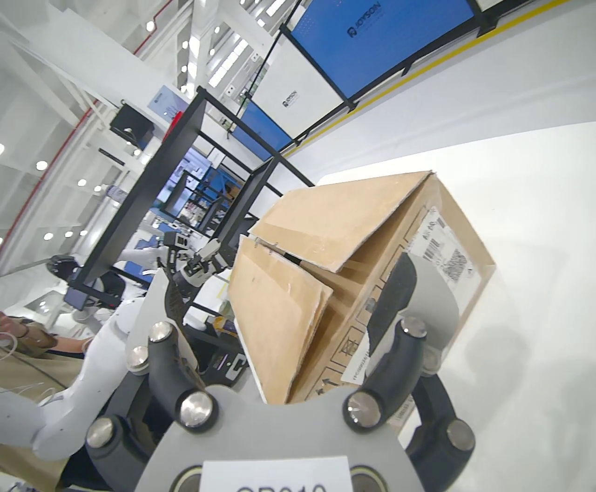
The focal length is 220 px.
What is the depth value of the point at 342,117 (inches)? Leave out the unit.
115.5
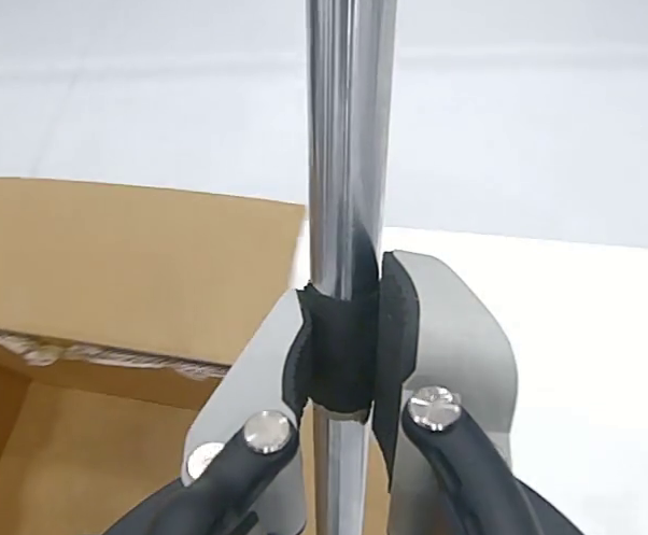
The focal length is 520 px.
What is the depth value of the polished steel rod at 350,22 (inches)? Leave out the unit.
3.4
